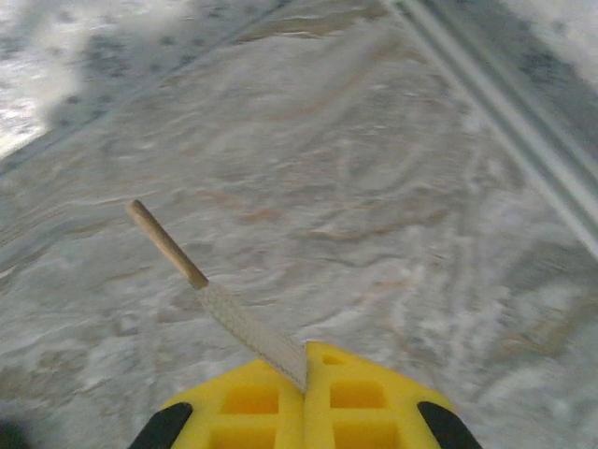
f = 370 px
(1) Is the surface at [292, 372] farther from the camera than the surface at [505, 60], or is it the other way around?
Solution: the surface at [505, 60]
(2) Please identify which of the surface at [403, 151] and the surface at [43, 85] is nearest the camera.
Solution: the surface at [403, 151]
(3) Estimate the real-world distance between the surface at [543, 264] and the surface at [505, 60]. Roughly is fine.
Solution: approx. 176 millimeters
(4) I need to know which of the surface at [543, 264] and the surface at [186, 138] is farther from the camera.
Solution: the surface at [186, 138]
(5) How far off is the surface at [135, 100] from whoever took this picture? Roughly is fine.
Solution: approx. 370 millimeters
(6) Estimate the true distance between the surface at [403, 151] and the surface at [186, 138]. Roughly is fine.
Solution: approx. 195 millimeters
